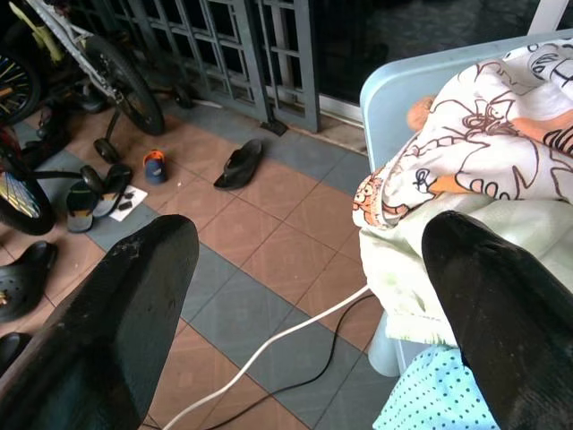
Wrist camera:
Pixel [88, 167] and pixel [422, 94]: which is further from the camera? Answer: pixel [88, 167]
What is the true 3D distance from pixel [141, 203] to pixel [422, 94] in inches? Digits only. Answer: 41.4
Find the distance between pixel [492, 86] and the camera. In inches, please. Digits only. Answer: 8.4
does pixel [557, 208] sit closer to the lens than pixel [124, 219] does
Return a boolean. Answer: True
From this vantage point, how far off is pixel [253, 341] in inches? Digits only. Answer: 34.6
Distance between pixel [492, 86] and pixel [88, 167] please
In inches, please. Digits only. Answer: 50.6
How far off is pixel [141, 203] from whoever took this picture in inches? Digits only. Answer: 47.1
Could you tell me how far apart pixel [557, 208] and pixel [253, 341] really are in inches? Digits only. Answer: 31.9
